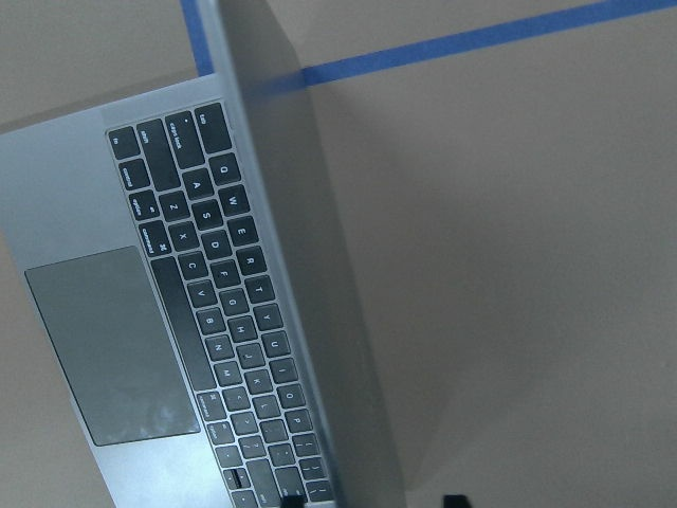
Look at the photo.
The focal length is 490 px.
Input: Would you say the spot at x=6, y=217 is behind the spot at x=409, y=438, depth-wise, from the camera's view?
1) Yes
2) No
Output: 2) No
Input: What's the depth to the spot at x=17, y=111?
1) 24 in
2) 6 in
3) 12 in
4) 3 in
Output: 3) 12 in
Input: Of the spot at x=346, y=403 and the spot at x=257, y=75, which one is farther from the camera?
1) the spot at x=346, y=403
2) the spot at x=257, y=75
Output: 1) the spot at x=346, y=403
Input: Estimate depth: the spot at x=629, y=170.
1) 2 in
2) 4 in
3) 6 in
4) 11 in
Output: 4) 11 in
